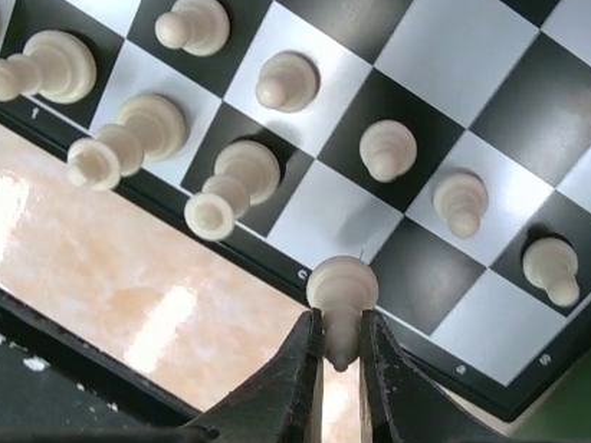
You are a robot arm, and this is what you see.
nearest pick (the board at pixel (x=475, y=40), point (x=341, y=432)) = The board at pixel (x=475, y=40)
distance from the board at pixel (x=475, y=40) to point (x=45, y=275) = 0.180 meters
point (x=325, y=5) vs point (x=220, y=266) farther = Point (x=220, y=266)
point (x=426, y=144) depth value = 0.160 meters
